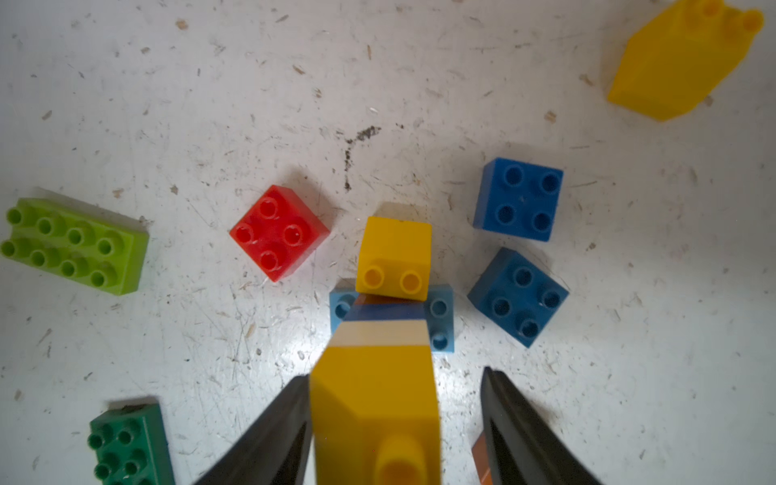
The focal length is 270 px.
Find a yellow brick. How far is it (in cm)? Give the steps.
Location: (394, 256)
Endpoints: (390, 296), (400, 220)
Span in the image = sqrt((400 - 390)**2 + (296 - 220)**2) = 77 px
Real span ~ 3.4 cm
Depth = focal length * real span / span in the image = 270 * 3.4 / 77 = 11.9 cm
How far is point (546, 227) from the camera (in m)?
0.126
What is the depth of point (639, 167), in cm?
14.7
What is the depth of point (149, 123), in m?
0.149
